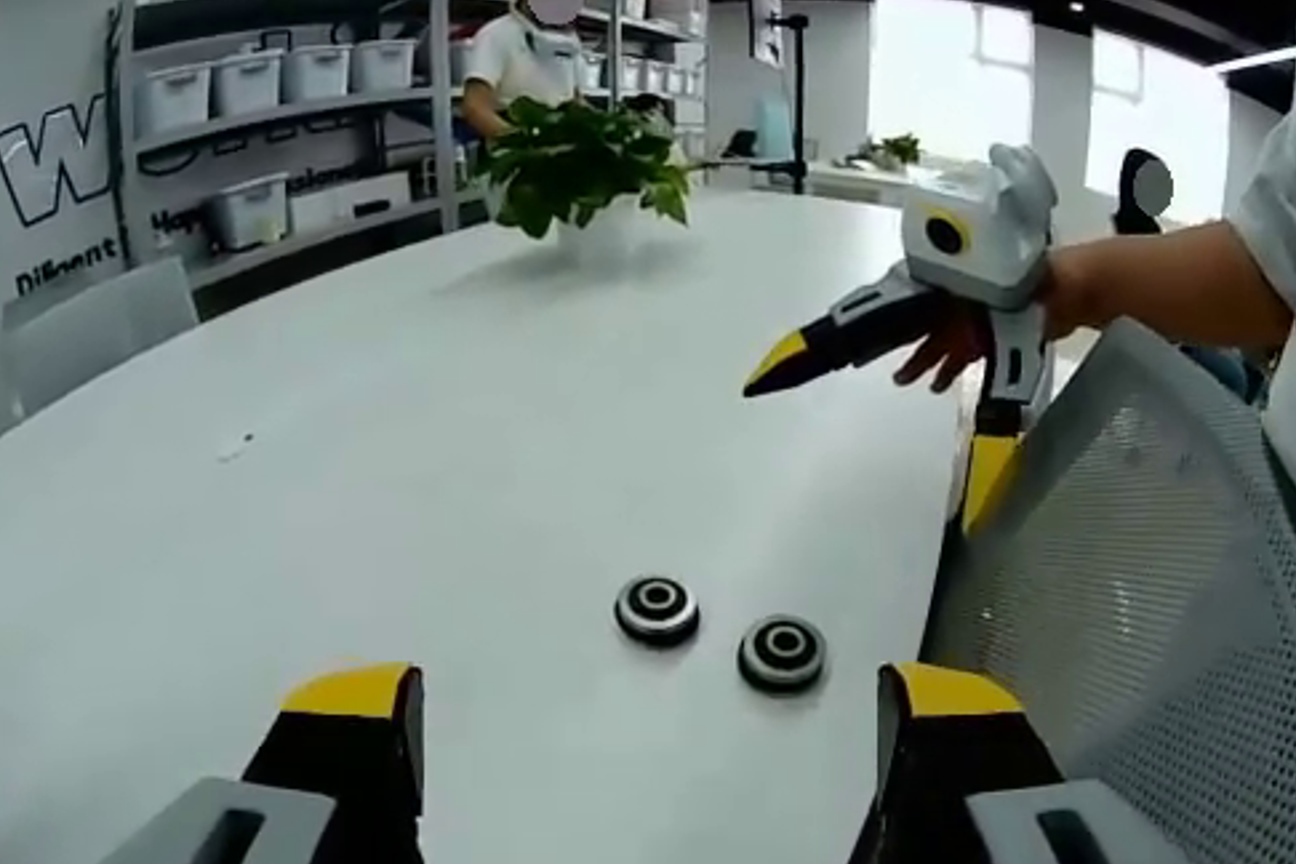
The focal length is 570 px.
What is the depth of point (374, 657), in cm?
25.9
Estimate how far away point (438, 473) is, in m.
0.414
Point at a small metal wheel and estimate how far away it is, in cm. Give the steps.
Location: (652, 606)
Endpoints: (617, 597), (698, 624)
Size in pixels = sqrt((698 - 617)^2 + (624 - 597)^2) = 85 px
True size: about 4.5 cm
Depth = focal length * true size / size in pixels = 570 * 4.5 / 85 = 30.2 cm
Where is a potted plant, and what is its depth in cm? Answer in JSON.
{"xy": [582, 166], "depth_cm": 82.6}
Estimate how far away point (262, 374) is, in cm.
58.1
